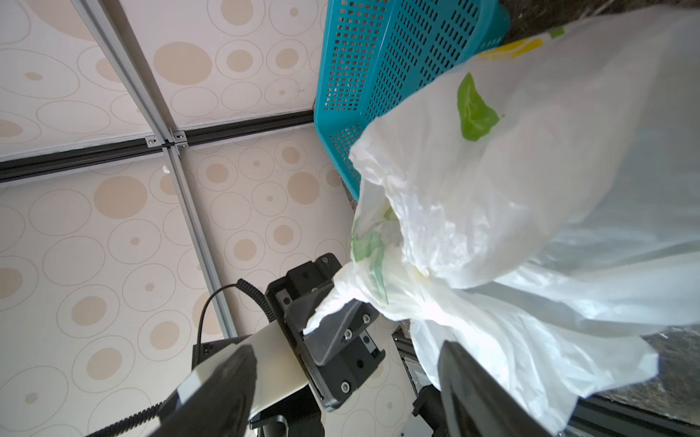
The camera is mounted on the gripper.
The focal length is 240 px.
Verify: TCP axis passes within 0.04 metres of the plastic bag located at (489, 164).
nope
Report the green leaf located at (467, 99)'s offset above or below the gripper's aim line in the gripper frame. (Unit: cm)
up by 8.3 centimetres
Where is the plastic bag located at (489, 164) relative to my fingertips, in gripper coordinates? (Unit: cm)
right by 5.2 centimetres, then up by 6.3 centimetres, then forward by 2.8 centimetres
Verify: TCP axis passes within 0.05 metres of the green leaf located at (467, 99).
nope
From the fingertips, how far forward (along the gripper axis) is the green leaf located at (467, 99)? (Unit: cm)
6.9 centimetres
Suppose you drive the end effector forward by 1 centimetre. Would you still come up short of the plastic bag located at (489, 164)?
yep
